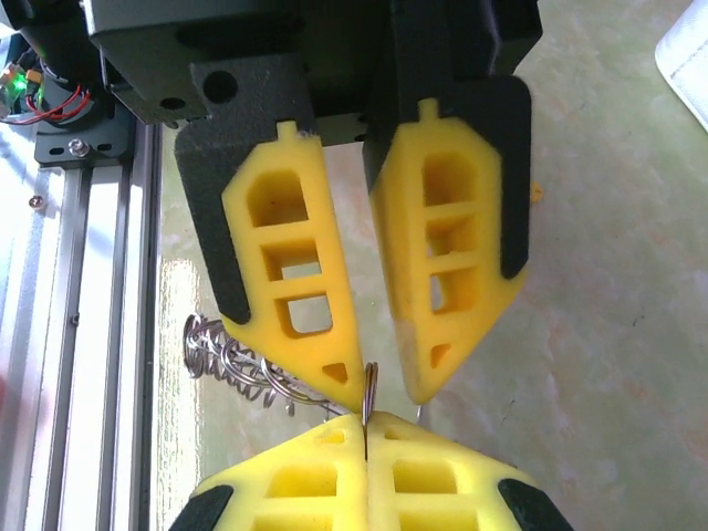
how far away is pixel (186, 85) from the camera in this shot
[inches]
That's 3.5 inches.
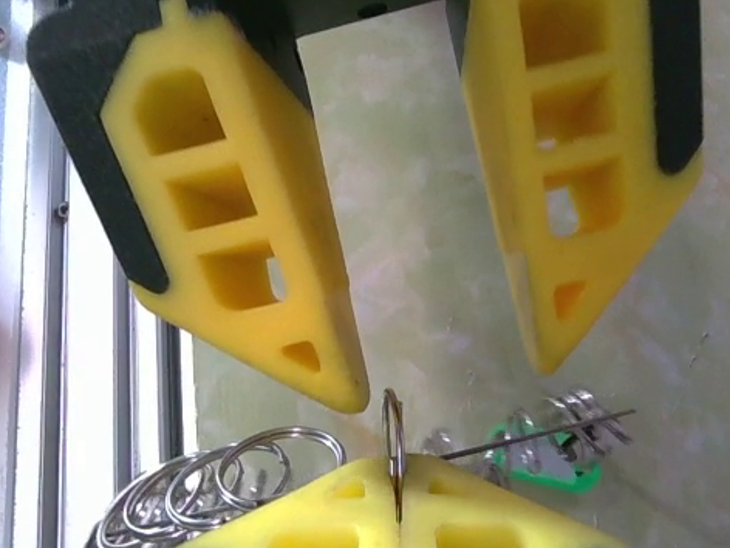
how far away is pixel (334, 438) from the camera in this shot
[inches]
That's 9.5 inches.
